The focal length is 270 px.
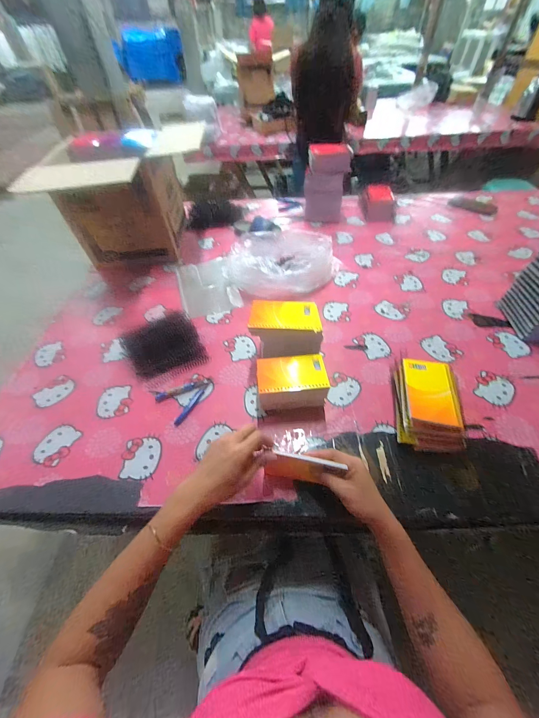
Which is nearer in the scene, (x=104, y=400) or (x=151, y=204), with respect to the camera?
(x=104, y=400)

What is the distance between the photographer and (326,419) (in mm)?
552

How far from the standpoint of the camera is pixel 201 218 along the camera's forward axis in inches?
44.05

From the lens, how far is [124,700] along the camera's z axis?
37.77 inches

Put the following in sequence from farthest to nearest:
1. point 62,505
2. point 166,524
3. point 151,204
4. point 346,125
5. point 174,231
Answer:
point 346,125 → point 174,231 → point 151,204 → point 62,505 → point 166,524

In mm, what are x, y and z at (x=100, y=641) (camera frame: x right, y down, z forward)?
(-190, 318, 305)

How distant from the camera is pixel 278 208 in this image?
1.157 m

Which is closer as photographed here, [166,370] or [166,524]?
[166,524]

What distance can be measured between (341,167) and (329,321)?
0.628 meters

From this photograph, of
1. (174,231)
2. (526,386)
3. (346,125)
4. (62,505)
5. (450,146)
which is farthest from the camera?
(450,146)

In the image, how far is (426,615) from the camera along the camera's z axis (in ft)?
1.168

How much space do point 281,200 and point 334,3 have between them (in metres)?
1.126

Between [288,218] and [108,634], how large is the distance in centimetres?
128.4

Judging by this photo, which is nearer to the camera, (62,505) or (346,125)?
(62,505)

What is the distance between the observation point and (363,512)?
0.396 m

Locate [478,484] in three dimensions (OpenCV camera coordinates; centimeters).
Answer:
(36.5, 22.0, 47.4)

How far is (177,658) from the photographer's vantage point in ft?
3.474

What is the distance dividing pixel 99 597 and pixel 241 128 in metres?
2.883

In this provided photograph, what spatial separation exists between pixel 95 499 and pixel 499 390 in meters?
0.827

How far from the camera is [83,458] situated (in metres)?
0.522

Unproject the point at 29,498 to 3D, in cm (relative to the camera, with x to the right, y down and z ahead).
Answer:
(-42.1, 24.5, 47.6)

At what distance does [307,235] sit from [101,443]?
753 mm

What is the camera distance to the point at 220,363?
65.2cm
